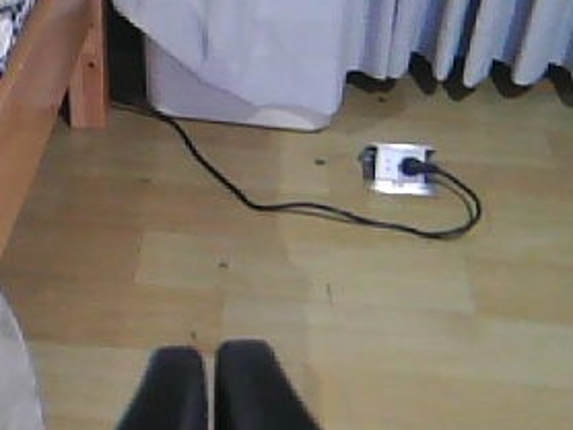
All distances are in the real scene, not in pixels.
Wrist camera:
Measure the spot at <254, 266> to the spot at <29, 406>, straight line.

around 0.41 meters

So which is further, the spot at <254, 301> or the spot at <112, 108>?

the spot at <112, 108>

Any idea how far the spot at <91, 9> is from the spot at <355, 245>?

around 0.57 meters

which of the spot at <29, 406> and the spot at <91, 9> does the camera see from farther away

the spot at <91, 9>

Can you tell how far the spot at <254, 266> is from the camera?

around 1.54 meters

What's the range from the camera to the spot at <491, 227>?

around 1.67 meters

